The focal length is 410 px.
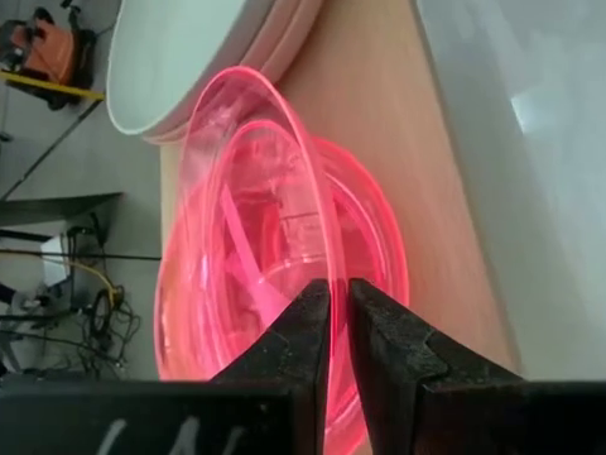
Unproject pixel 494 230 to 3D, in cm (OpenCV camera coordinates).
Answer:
(12.9, 0.2, 27.4)

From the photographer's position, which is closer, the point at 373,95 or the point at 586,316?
the point at 373,95

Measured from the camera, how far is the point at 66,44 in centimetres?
280.3

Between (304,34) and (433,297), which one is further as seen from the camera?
(304,34)

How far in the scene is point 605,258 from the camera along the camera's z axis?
0.232m

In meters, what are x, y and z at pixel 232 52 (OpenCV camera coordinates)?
(-0.032, -0.080, 0.188)

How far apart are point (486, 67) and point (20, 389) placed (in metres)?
0.334

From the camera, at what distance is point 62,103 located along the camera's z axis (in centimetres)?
320.1

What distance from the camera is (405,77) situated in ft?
0.556

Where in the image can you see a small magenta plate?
[240, 190]

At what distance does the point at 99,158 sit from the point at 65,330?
3.560 feet

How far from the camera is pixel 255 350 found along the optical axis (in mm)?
67

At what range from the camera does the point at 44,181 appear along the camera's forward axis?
325.2cm

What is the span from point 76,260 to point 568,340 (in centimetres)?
277.3

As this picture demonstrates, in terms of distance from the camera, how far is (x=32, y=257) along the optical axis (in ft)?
9.704

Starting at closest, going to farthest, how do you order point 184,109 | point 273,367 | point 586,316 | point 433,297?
point 273,367, point 433,297, point 184,109, point 586,316

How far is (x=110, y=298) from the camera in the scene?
7.159 feet

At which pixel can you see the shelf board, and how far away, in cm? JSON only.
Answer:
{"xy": [403, 152], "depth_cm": 16.4}

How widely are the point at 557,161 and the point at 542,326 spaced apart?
10.4cm
